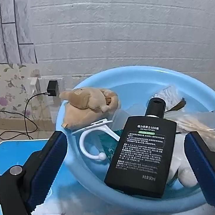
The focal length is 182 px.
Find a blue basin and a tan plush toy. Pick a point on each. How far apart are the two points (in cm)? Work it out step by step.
Blue basin: at (93, 185), depth ≈ 14.8 cm
Tan plush toy: at (88, 103), depth ≈ 20.7 cm
Difference across the image ≈ 7.4 cm
Depth difference = 20.7 - 14.8 = 5.9 cm
Straight-line distance = √(difference across the image² + depth difference²) = √(7.4² + 5.9²) = 9.5 cm
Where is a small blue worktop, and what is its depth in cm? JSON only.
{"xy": [11, 153], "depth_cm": 25.6}
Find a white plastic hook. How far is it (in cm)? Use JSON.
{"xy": [83, 142], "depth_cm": 21.2}
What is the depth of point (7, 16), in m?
0.553
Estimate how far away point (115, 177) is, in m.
0.157
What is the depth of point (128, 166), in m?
0.163
